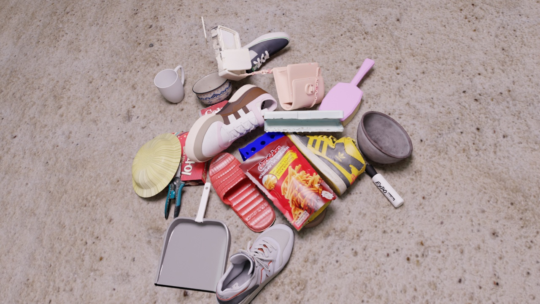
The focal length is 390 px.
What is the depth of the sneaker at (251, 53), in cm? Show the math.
Opposite edges: (212, 40), (289, 40)
Physical span across the line of sight ≈ 23.5 cm
Apparent span = 289 - 212 = 77 px
Depth = focal length · physical span / apparent span = 390 · 23.5 / 77 = 119.0 cm
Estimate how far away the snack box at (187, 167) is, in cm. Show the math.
Opposite edges: (186, 131), (195, 185)
Physical span across the line of sight ≈ 14.8 cm
Apparent span = √((195 - 186)² + (185 - 131)²) = 55 px
Depth = focal length · physical span / apparent span = 390 · 14.8 / 55 = 104.9 cm
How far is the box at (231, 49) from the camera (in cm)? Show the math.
Opposite edges: (224, 26), (235, 80)
Physical span across the line of sight ≈ 14.9 cm
Apparent span = √((235 - 224)² + (80 - 26)²) = 55 px
Depth = focal length · physical span / apparent span = 390 · 14.9 / 55 = 105.7 cm
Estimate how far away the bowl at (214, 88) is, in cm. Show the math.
Opposite edges: (200, 101), (229, 80)
Physical span across the line of sight ≈ 10.5 cm
Apparent span = √((229 - 200)² + (101 - 80)²) = 36 px
Depth = focal length · physical span / apparent span = 390 · 10.5 / 36 = 113.8 cm
